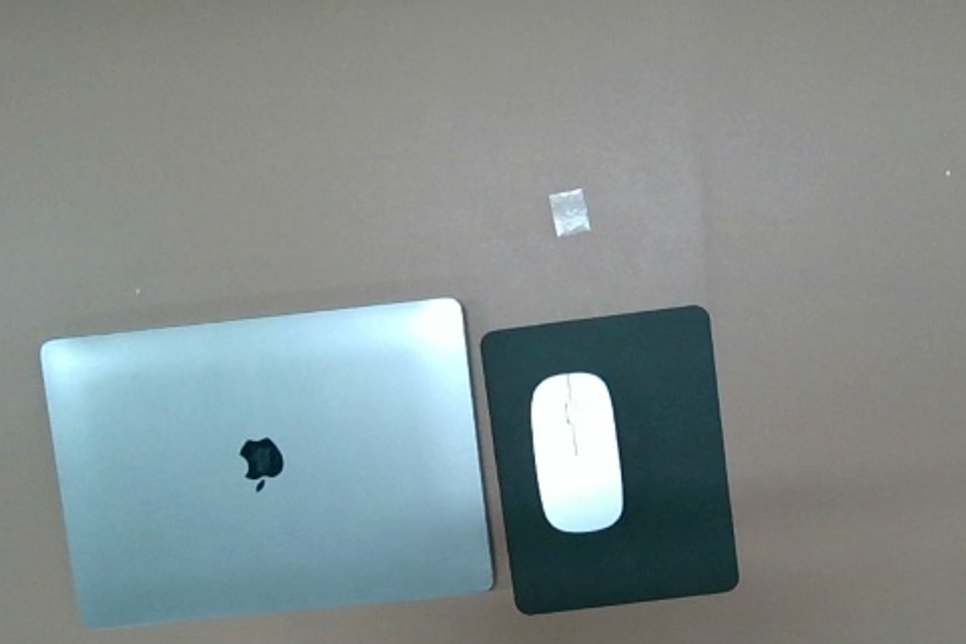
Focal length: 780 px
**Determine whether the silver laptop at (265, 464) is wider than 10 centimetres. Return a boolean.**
true

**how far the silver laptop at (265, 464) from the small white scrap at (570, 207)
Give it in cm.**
28

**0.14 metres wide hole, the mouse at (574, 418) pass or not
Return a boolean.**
true

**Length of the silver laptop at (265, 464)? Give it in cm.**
30

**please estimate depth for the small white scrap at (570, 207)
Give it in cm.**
54

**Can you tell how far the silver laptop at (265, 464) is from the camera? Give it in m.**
0.55

